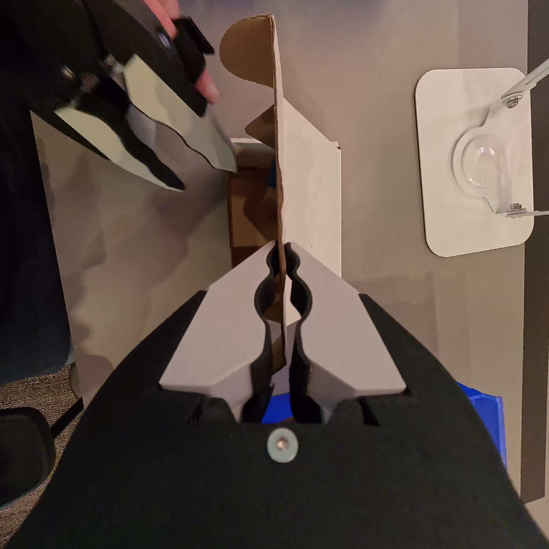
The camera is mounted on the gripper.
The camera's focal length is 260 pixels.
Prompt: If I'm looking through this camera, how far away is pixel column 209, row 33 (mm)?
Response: The distance from the camera to pixel column 209, row 33 is 258 millimetres.

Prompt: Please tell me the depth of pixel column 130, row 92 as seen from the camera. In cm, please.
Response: The z-distance from the camera to pixel column 130, row 92 is 14.4 centimetres.

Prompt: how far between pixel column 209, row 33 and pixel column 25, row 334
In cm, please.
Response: The segment joining pixel column 209, row 33 and pixel column 25, row 334 has a length of 36.3 centimetres.

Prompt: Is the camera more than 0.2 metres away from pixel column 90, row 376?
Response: yes

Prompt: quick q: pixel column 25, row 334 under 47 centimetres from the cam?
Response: yes

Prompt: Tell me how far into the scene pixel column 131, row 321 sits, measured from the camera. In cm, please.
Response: The camera is separated from pixel column 131, row 321 by 27.6 centimetres.

